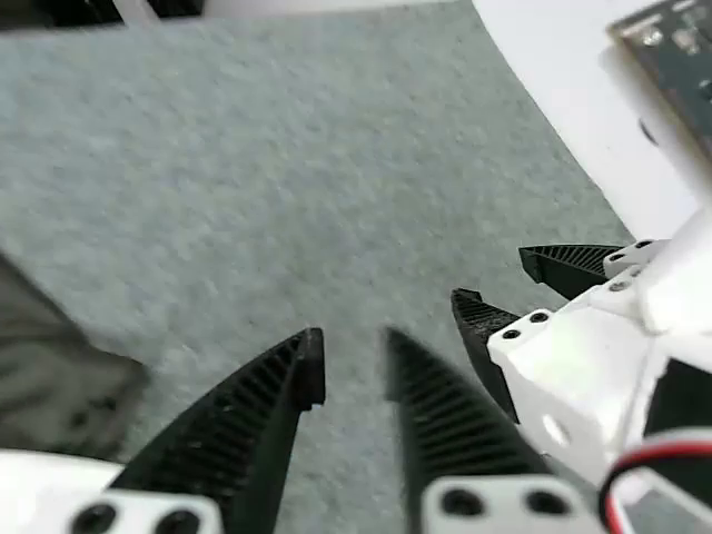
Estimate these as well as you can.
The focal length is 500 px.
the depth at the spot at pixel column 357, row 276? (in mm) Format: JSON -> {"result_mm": 407}
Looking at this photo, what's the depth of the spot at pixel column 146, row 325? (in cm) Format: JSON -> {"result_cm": 34.2}
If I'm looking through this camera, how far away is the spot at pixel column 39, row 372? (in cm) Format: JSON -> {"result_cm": 30.0}
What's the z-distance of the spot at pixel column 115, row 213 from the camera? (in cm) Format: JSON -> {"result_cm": 37.4}
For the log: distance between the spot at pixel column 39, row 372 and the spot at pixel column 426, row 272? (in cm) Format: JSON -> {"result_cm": 28.5}
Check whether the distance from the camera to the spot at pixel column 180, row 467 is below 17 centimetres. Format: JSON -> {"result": true}
